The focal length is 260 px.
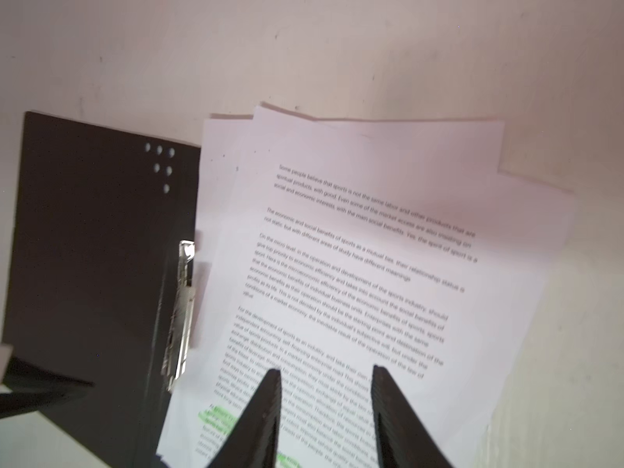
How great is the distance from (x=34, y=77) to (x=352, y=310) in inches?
16.48

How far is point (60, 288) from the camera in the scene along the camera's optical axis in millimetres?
294

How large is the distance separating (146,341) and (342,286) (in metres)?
0.20

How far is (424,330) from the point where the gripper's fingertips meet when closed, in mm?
100

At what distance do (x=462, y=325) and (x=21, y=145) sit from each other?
476 millimetres

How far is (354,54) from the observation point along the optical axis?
0.591 feet

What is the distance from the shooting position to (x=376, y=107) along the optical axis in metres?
0.17

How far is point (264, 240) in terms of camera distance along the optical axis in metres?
0.20

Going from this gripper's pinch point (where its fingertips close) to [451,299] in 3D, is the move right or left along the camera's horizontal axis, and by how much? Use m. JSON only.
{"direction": "right", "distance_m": 0.084}

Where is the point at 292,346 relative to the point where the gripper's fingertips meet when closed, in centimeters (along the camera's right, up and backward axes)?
(-1.7, -2.8, -10.4)

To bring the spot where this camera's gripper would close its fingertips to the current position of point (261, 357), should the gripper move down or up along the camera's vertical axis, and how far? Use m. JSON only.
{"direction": "down", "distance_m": 0.040}

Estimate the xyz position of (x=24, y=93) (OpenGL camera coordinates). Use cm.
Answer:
(-32.7, 15.1, -31.4)

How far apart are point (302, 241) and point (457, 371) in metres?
0.13

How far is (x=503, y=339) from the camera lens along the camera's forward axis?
0.15 m

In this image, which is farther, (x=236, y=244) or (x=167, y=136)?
(x=167, y=136)

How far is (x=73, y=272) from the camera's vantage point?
0.29 metres

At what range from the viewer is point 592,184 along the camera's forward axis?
0.444 ft

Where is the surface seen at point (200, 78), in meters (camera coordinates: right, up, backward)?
(-0.094, 0.123, -0.226)

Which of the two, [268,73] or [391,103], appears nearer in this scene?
[391,103]

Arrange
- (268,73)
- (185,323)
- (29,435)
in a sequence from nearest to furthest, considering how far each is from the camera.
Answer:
(268,73)
(185,323)
(29,435)

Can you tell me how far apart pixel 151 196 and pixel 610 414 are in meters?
0.35

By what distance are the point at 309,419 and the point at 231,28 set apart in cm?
29.1

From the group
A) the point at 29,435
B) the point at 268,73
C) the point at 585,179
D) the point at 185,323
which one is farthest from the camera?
the point at 29,435

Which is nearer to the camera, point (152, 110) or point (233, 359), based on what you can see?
point (233, 359)

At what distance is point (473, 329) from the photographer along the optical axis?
156mm

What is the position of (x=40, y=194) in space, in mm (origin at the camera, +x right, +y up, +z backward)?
(-300, 41, -304)

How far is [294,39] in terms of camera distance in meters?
0.20
